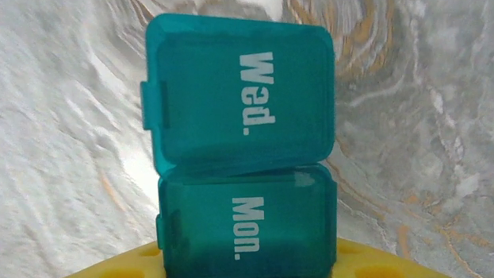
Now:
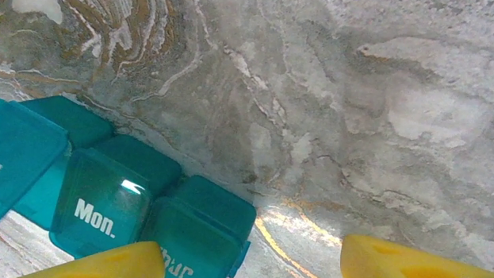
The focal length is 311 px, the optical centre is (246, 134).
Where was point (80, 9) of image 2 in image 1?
[301, 15]
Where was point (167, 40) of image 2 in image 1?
[376, 64]
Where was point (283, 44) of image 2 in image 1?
[482, 96]
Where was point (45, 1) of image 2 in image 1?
[270, 0]
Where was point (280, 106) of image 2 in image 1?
[461, 144]
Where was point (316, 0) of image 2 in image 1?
out of view
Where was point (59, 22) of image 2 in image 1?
[275, 20]
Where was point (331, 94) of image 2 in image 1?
out of view
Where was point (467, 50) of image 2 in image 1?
out of view
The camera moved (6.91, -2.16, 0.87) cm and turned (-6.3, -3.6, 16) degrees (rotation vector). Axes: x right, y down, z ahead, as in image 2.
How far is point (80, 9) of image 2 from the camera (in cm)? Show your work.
Match in image 1: (301, 15)
Lens distortion: small
Without the rotation = (301, 15) rotated by (6.3, 3.6, -16) degrees = (282, -41)
Shift in x = 282 - 80 = 202 px
Pixels from centre = 282 - 246 = 36 px
Depth = (focal length * move right - pixels from centre * move ahead) / shift = (311 * 6.91 - 36 * 0.87) / 202 = (2149.01 - 31.32) / 202 = 2117.69 / 202 = 10.5 cm
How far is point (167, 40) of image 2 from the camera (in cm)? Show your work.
Match in image 1: (376, 64)
Lens distortion: small
Without the rotation = (376, 64) rotated by (6.3, 3.6, -16) degrees = (374, -14)
Shift in x = 374 - 167 = 207 px
Pixels from centre = 374 - 246 = 128 px
Depth = (focal length * move right - pixels from centre * move ahead) / shift = (311 * 6.91 - 128 * 0.87) / 207 = (2149.01 - 111.36) / 207 = 2037.65 / 207 = 9.8 cm
